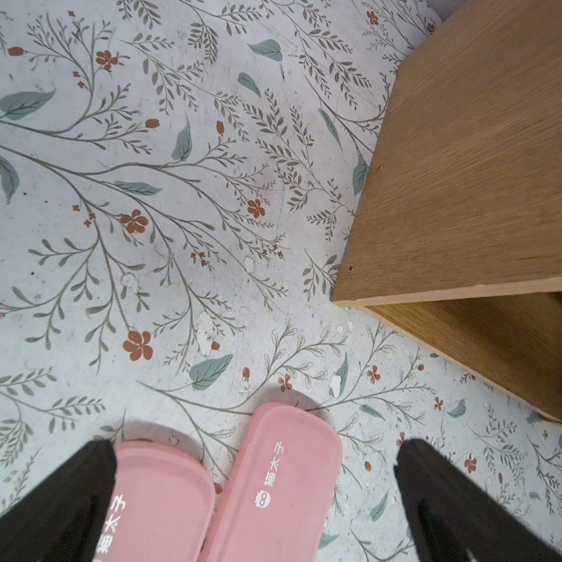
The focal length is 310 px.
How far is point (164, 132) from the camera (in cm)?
22.2
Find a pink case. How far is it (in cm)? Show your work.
Location: (272, 510)
Edge pixels: (229, 478), (327, 512)
Span in the image = sqrt((327 - 229)^2 + (512 - 478)^2) = 104 px
Physical span ≈ 7.3 cm
Distance from the camera = focal length * physical span / span in the image = 310 * 7.3 / 104 = 21.8 cm
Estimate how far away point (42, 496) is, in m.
0.069
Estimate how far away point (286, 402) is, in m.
0.234
